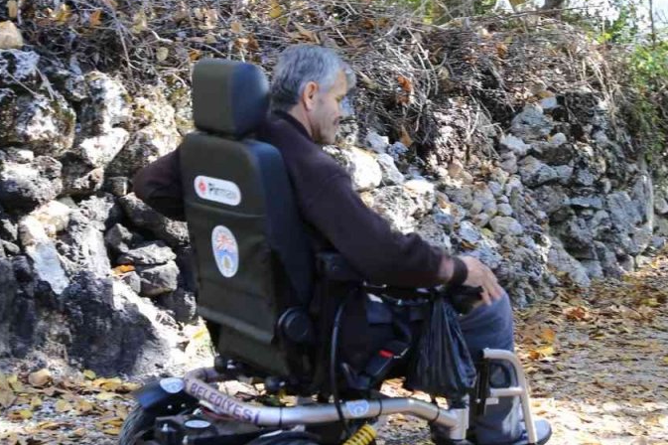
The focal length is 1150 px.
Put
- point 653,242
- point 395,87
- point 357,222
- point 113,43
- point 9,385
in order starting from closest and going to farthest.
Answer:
point 357,222 < point 9,385 < point 113,43 < point 395,87 < point 653,242

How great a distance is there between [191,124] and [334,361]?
3.54 meters

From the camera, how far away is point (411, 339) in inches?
159

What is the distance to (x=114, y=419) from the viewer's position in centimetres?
550

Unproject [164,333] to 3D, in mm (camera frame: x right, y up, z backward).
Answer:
(-936, -609, -6355)

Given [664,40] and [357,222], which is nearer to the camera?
[357,222]

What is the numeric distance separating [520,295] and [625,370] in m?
1.66

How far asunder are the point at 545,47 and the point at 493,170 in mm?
1813

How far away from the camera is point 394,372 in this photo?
4.08 m

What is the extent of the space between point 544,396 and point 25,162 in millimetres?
3102

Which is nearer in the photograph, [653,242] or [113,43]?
[113,43]

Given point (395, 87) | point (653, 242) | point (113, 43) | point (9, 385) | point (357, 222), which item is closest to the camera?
point (357, 222)

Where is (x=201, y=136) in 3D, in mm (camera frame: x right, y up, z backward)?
(-456, 297, -3962)

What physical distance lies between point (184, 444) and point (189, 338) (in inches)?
107

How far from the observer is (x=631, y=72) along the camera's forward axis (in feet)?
39.2

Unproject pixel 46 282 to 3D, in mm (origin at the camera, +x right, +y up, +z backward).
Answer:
(-1502, -313, -6010)

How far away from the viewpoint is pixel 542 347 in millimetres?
7599

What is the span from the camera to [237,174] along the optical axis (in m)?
3.76

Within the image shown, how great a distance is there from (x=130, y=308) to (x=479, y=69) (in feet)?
15.4

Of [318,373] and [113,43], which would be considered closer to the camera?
[318,373]

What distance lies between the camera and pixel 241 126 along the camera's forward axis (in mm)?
3764

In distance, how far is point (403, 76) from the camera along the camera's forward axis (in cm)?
879

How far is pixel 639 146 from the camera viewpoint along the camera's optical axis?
11.8m
